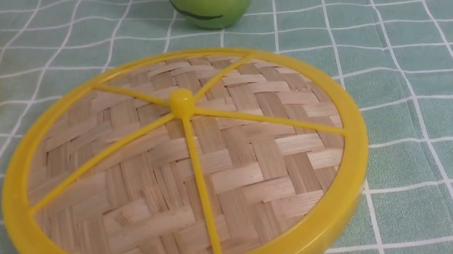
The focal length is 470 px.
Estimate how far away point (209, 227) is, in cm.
24.0
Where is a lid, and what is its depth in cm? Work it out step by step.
Location: (185, 178)
Endpoints: (6, 226), (367, 139)
Apparent size = √((367 − 6)² + (226 − 139)²) = 371 px
Actual size ≈ 20.5 cm
Distance = focal length × actual size ÷ apparent size = 470 × 20.5 ÷ 371 = 26.0 cm
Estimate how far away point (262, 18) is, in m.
0.440
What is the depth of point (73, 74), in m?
0.387
